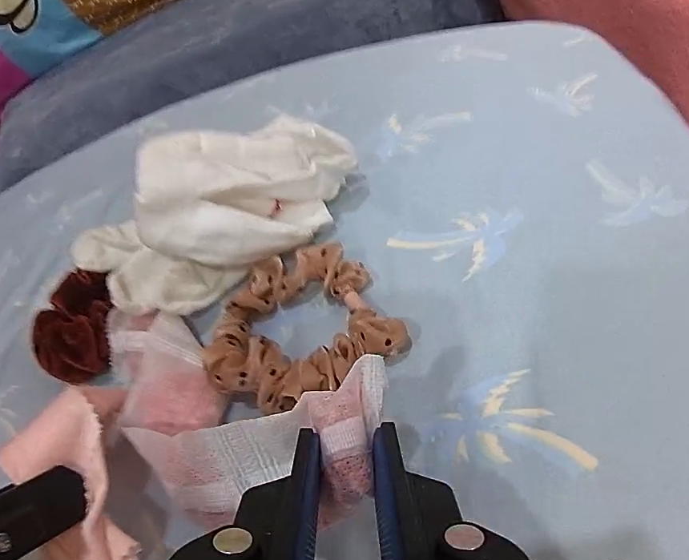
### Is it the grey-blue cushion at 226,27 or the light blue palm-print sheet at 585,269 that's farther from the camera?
The grey-blue cushion.

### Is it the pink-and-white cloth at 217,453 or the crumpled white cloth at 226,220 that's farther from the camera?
The crumpled white cloth.

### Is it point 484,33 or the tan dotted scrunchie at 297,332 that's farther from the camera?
Point 484,33.

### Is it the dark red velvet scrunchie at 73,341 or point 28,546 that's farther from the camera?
The dark red velvet scrunchie at 73,341.

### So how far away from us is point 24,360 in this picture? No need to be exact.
24 cm.

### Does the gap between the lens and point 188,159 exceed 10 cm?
Yes.

